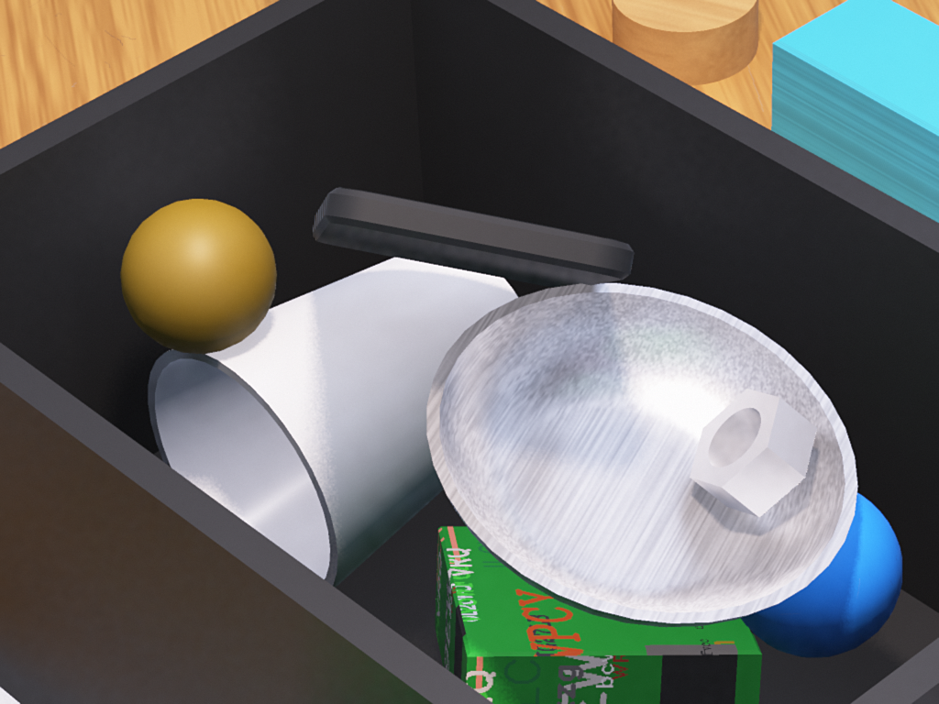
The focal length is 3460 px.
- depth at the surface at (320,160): 97.1 cm
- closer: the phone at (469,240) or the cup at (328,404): the phone
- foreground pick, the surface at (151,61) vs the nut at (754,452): the nut at (754,452)
